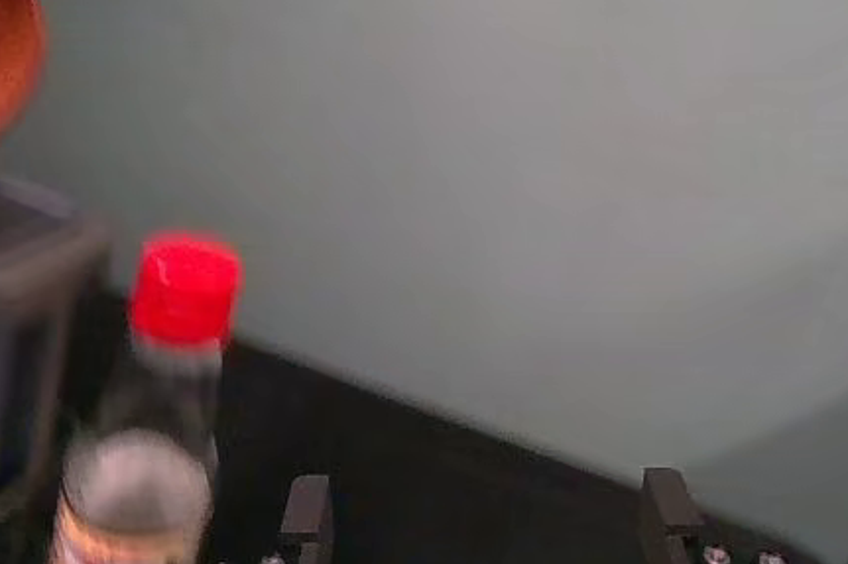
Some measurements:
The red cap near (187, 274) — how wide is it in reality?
2.7 cm
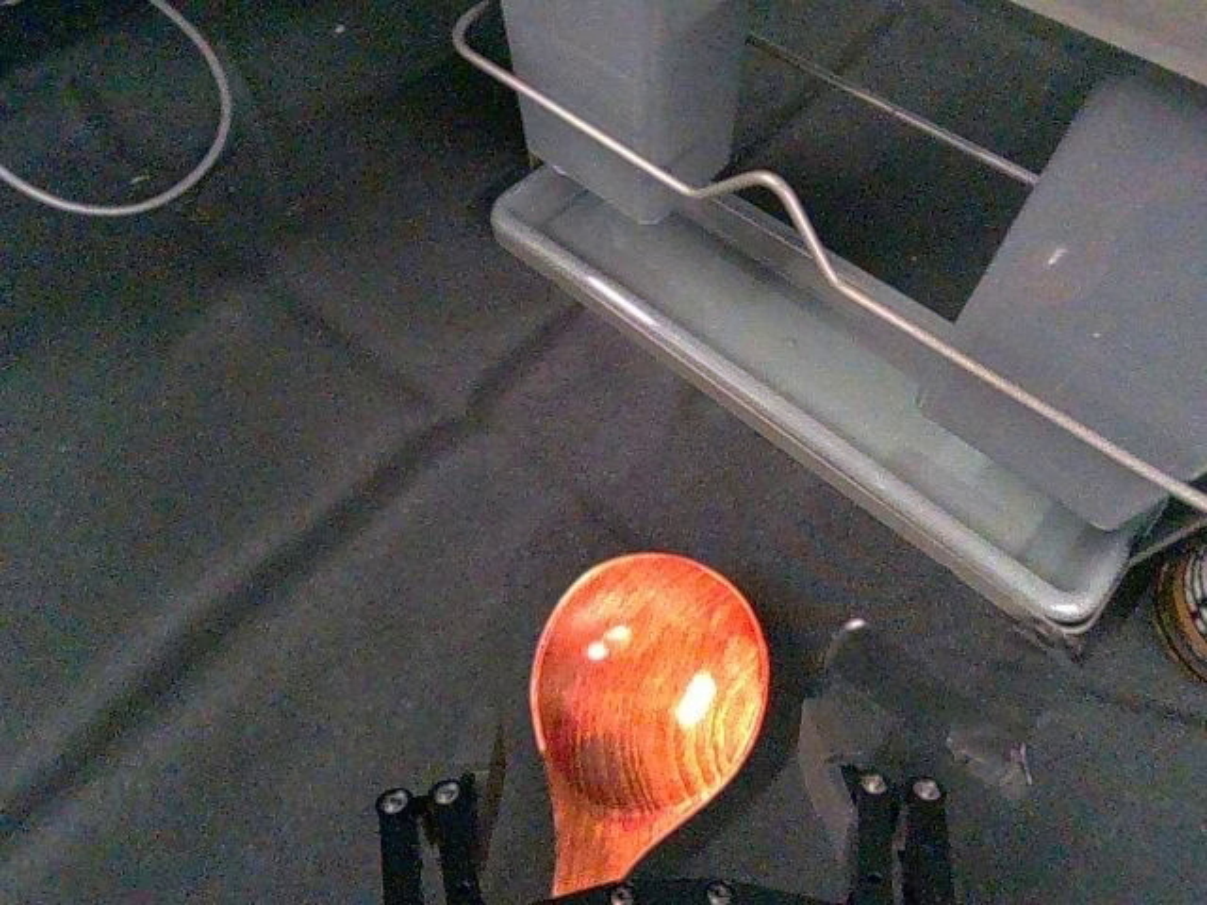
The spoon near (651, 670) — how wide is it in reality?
5.9 cm
